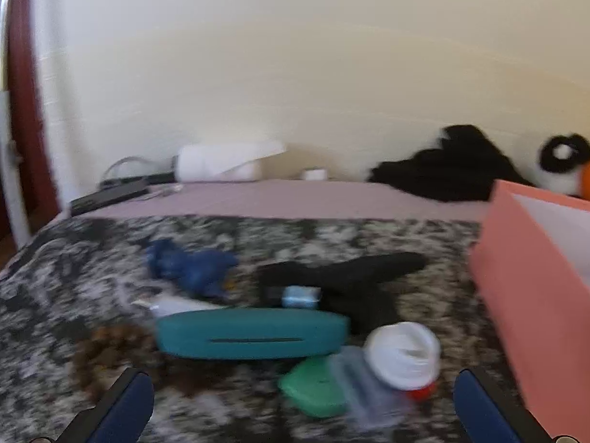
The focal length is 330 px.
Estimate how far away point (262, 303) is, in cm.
34.8
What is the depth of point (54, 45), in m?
0.529
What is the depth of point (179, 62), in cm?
57.9
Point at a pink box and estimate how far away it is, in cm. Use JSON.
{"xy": [550, 255], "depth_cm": 23.8}
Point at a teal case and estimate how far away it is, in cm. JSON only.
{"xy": [224, 333], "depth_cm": 24.8}
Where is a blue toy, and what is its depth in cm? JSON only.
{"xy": [199, 272], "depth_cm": 34.7}
